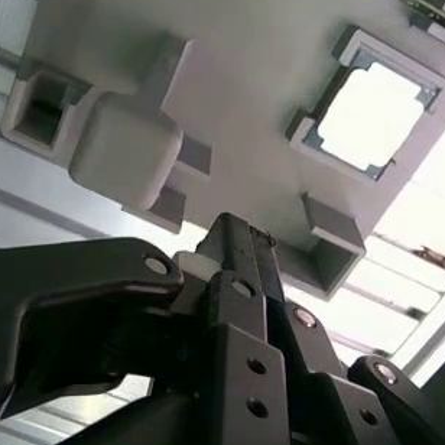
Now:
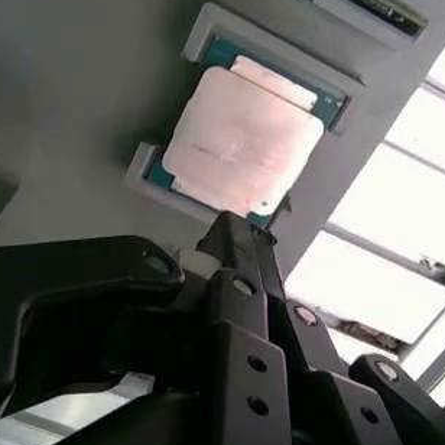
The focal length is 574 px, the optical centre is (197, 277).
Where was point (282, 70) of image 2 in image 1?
[399, 71]
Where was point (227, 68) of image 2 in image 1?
[366, 70]
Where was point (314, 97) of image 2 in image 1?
[419, 89]
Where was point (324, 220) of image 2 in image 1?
[413, 172]
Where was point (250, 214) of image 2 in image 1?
[369, 166]
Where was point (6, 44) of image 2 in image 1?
[220, 54]
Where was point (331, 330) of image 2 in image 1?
[410, 254]
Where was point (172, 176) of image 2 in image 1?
[321, 140]
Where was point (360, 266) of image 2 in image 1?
[434, 206]
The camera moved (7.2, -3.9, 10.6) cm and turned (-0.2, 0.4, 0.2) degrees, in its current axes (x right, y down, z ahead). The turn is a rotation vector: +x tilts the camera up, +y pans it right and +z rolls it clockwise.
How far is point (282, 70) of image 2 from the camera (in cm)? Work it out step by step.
Same point in image 1: (399, 71)
Lens distortion: small
Corrected for the turn = (399, 71) rotated by (0.2, -0.4, -0.2) degrees = (394, 69)
Parallax in x = 394 − 282 = 112 px
Pixels from centre = 394 − 197 = 197 px
Depth = (focal length × move right − pixels from centre × move ahead) ÷ parallax = (574 × 7.2 − 197 × 10.6) ÷ 112 = (4132.8 − 2088.2) ÷ 112 = 2044.6 ÷ 112 = 18.3 cm
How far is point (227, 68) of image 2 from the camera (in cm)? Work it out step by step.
Same point in image 1: (366, 70)
Lens distortion: small
Corrected for the turn = (366, 70) rotated by (0.2, -0.4, -0.2) degrees = (361, 68)
Parallax in x = 361 − 227 = 134 px
Pixels from centre = 361 − 197 = 164 px
Depth = (focal length × move right − pixels from centre × move ahead) ÷ parallax = (574 × 7.2 − 164 × 10.6) ÷ 134 = (4132.8 − 1738.4) ÷ 134 = 2394.4 ÷ 134 = 17.9 cm
